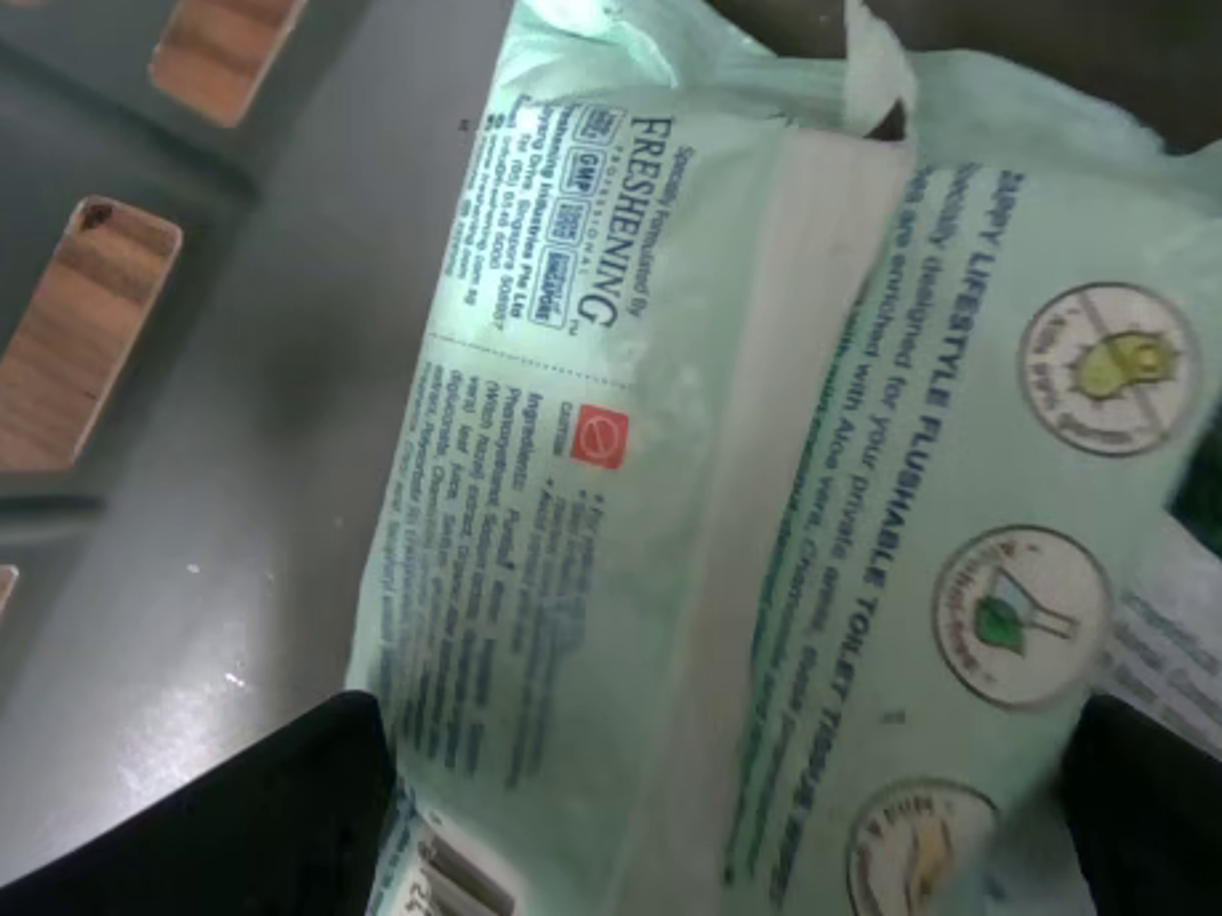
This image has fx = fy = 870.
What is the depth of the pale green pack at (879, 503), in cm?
8.0
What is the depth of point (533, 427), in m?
0.08
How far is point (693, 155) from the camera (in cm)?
7.8
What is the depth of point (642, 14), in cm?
8.8
